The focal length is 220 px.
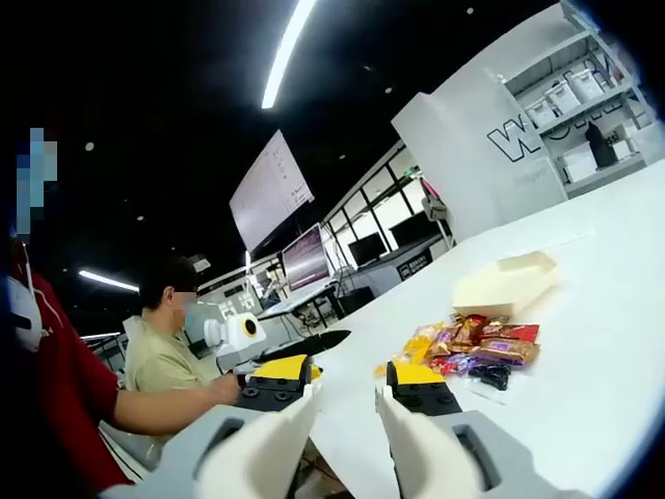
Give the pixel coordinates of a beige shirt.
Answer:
(166, 359)

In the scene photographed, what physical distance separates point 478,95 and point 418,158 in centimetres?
130.9

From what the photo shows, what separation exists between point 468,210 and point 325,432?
2849 millimetres

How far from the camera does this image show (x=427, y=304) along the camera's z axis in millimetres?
505

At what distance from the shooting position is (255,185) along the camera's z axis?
36.66 inches

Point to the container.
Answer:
[505, 283]

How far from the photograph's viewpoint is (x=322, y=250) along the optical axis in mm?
878

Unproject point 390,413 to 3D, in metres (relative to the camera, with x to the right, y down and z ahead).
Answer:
(0.017, 0.057, 0.067)

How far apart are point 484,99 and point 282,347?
3109mm

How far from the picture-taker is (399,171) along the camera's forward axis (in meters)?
3.785

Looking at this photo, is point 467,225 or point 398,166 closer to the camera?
point 467,225

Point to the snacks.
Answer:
(479, 350)

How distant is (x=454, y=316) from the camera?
1.118 feet

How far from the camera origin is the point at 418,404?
0.211 ft

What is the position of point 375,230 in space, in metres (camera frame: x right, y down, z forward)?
(0.658, -0.684, 4.777)

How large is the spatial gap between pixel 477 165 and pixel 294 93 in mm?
2253

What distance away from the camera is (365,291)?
2781 mm

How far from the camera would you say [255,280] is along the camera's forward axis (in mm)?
5065

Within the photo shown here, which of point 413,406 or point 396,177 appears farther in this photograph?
point 396,177

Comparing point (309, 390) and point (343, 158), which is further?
point (343, 158)
